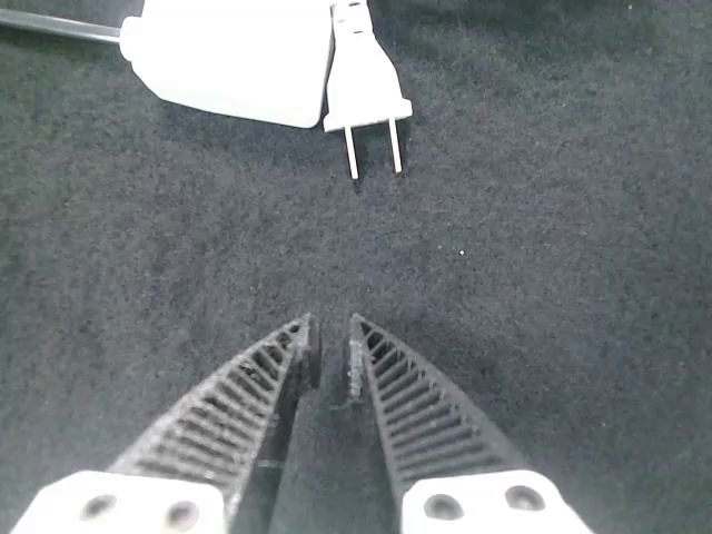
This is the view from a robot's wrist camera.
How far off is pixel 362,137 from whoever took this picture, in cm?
14.9 centimeters

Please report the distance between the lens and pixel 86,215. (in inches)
5.7 inches

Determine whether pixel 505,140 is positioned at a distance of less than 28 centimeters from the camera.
yep

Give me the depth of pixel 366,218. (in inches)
5.7 inches

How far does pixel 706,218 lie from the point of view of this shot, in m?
0.147 meters

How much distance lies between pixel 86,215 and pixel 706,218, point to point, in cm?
17.9 centimeters

